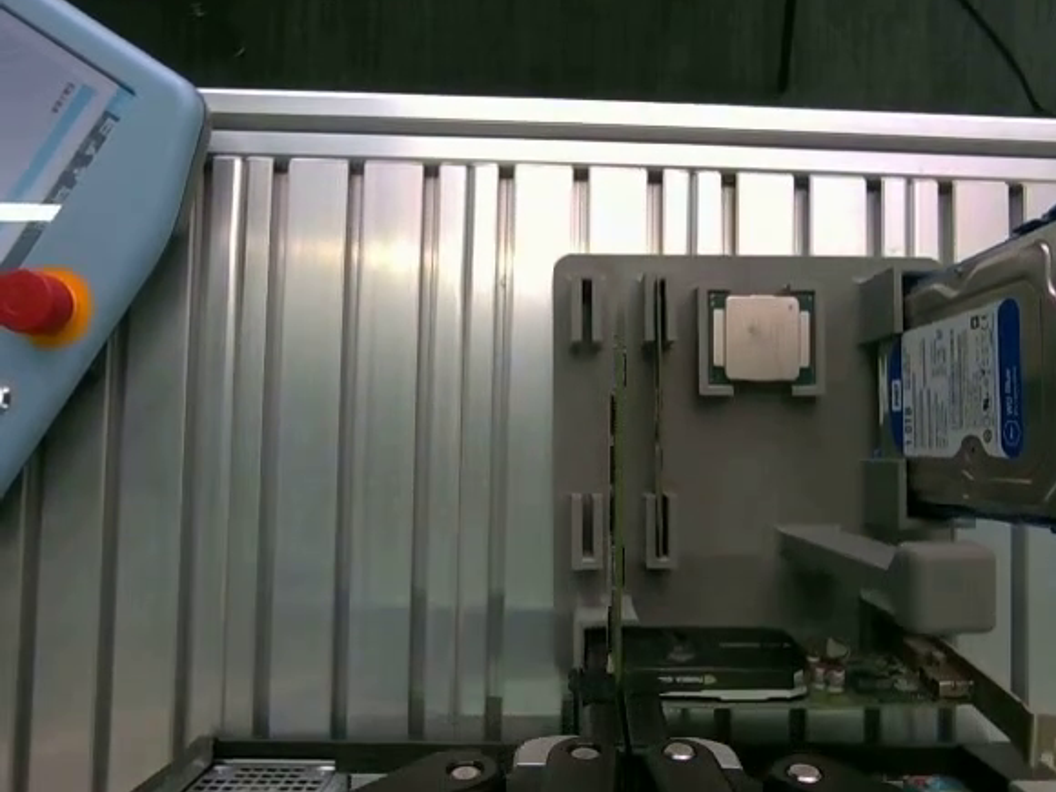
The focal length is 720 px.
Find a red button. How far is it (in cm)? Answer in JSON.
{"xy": [39, 306], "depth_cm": 31.3}
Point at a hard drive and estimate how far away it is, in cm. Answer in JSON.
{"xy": [1009, 375], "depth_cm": 26.4}
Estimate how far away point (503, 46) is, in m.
1.239
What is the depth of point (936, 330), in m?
0.314
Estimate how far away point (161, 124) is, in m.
0.335
